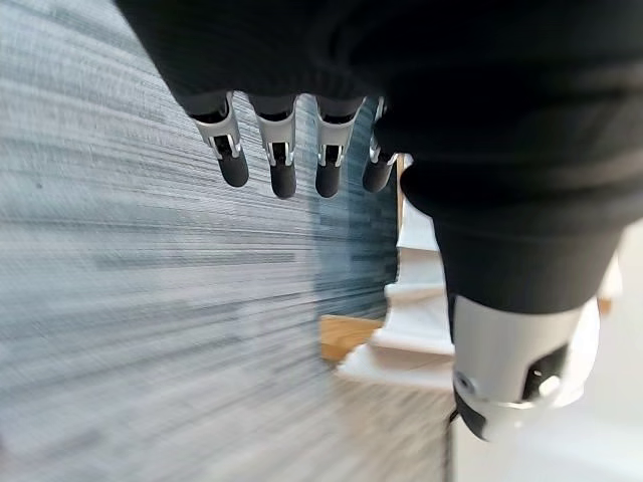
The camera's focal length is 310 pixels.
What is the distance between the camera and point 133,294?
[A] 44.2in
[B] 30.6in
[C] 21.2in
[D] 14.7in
C
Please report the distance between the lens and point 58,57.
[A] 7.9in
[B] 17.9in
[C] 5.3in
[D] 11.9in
B
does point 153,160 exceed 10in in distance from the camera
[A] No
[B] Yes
B
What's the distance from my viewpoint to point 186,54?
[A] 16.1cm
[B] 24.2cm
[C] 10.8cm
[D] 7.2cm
D
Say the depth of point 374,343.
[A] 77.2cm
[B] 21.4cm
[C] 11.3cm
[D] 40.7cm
A
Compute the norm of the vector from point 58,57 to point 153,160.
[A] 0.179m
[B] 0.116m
A
